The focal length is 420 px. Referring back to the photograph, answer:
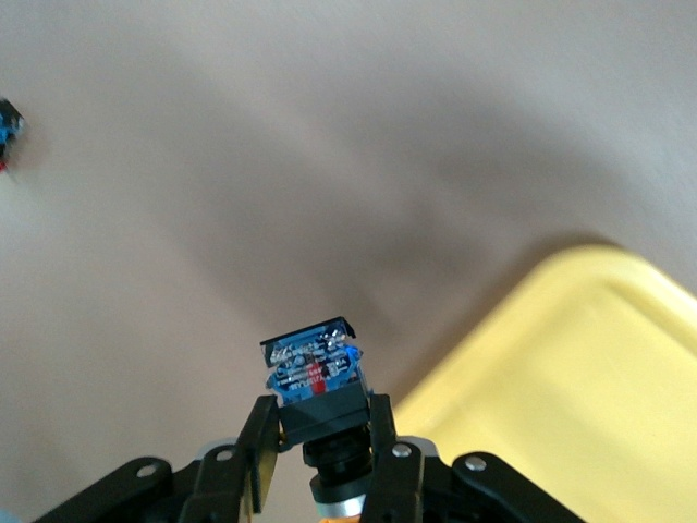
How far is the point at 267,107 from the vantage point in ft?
1.00

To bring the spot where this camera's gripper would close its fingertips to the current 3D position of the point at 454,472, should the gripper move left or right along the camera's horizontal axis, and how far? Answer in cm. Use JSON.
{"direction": "right", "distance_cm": 3.7}

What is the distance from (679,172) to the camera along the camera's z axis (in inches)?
8.06

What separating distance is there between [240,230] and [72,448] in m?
0.43

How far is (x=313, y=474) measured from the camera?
356mm

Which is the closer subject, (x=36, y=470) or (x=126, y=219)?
(x=126, y=219)

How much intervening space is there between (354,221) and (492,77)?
12.2 cm

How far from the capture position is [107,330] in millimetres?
453

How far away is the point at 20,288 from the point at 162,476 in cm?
55.1

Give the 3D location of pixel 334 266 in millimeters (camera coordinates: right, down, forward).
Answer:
(-12, 2, 306)

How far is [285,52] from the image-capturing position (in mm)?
289

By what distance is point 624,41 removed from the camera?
0.670 ft

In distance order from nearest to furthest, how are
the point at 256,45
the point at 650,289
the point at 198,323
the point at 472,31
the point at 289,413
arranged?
1. the point at 289,413
2. the point at 650,289
3. the point at 472,31
4. the point at 256,45
5. the point at 198,323

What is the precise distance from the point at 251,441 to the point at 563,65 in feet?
0.75

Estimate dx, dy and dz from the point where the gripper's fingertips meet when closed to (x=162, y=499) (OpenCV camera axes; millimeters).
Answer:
(-36, -1, -60)

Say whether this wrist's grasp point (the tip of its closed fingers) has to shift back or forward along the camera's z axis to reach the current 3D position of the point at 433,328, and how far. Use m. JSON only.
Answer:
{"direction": "forward", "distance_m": 0.117}

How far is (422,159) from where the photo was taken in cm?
26.2

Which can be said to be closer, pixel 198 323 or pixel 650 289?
pixel 650 289

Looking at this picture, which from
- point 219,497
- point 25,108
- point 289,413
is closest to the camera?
point 219,497

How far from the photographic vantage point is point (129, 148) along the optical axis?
380 mm

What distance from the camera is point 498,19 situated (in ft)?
0.74

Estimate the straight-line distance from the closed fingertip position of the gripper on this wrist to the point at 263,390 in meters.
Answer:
0.22

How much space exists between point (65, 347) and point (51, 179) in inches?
7.79

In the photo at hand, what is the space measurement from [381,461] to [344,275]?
198 mm

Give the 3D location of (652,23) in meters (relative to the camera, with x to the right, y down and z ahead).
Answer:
(0.143, -0.114, 0.198)

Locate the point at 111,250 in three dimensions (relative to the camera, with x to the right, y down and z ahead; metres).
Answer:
(-0.241, -0.013, 0.422)

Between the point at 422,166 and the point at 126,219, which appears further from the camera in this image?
the point at 126,219
